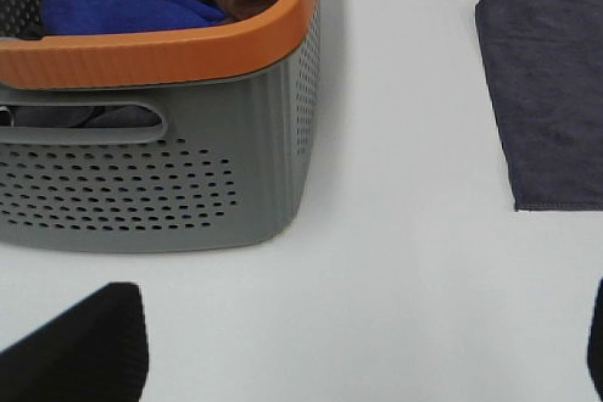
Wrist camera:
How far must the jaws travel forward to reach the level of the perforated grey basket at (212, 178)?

Something like 23.3 cm.

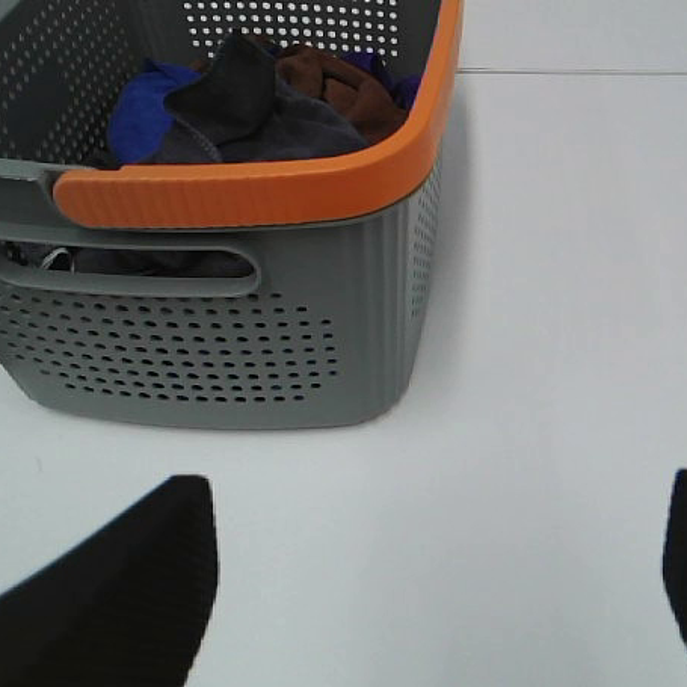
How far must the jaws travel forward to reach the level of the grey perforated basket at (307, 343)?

Something like 24.0 cm.

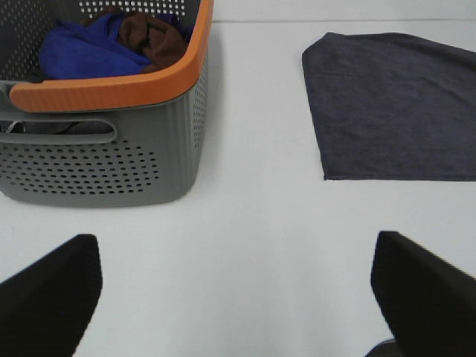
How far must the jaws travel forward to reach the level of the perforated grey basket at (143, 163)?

Something like 24.6 cm.

